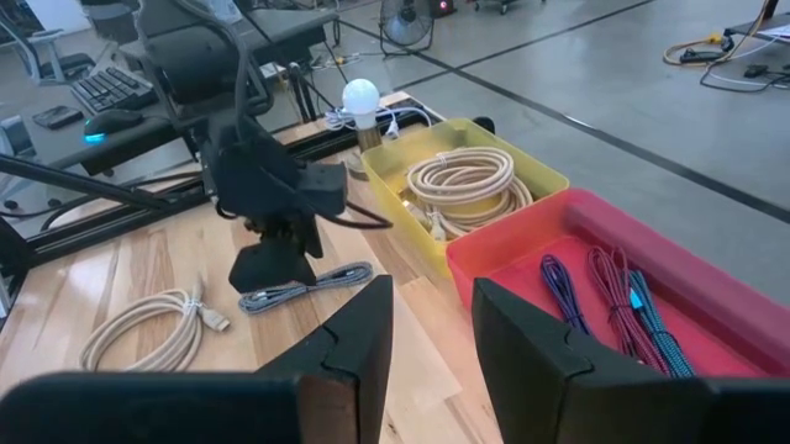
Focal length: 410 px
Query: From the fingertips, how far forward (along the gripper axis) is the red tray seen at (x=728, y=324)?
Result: 20.0 centimeters
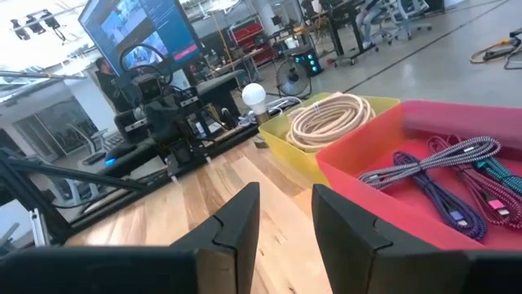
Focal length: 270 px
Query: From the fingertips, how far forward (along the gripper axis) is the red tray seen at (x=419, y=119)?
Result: 29.8 centimeters
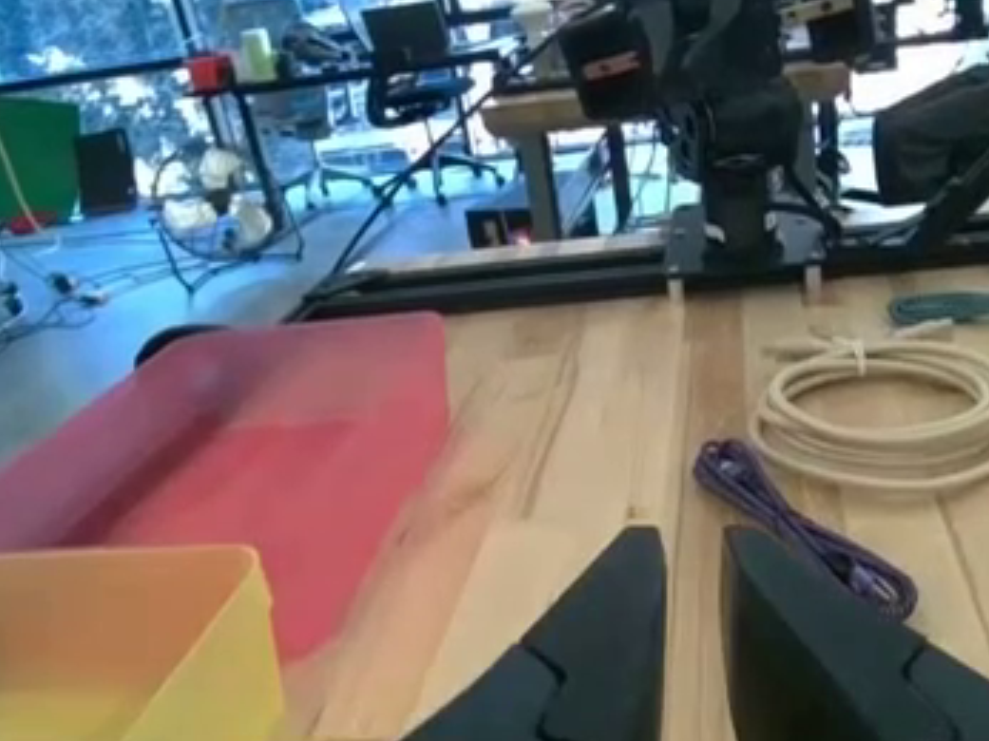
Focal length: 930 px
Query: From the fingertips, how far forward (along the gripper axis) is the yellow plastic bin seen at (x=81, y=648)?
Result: 23.2 centimeters
